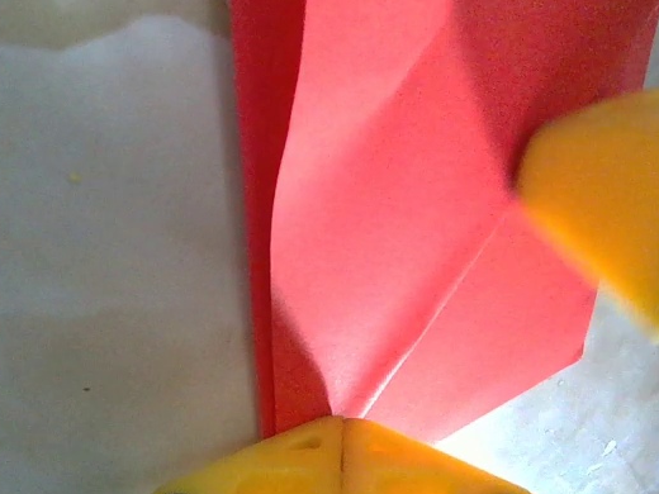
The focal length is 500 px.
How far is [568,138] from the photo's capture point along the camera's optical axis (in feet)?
0.273

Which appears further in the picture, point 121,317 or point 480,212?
point 480,212

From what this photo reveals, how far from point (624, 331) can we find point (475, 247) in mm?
89

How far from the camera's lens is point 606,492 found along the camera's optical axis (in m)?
0.195

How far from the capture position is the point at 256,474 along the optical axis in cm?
7.0

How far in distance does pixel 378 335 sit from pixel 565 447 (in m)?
0.108

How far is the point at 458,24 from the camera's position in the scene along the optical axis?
7.3 centimetres

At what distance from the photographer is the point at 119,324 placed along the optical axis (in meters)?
0.063

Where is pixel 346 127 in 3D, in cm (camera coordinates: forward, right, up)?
(6.9, 0.2, 1.6)

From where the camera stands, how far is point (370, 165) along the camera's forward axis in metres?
0.074

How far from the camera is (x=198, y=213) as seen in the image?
0.209 feet

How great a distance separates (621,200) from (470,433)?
69 mm

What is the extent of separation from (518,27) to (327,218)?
0.044 m

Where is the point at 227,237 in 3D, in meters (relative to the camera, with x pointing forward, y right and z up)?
(0.067, -0.014, 0.001)

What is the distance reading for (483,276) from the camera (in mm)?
98

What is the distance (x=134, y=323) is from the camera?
64mm

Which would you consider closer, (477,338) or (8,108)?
(8,108)

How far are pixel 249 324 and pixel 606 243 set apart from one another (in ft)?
0.189

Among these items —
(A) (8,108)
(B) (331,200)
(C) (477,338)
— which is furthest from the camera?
(C) (477,338)

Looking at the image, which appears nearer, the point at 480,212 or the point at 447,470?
the point at 447,470

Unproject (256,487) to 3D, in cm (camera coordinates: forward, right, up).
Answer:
(7.0, -1.0, -3.4)

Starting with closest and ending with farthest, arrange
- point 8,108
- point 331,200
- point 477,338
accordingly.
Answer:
point 8,108, point 331,200, point 477,338

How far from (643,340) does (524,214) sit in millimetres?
98
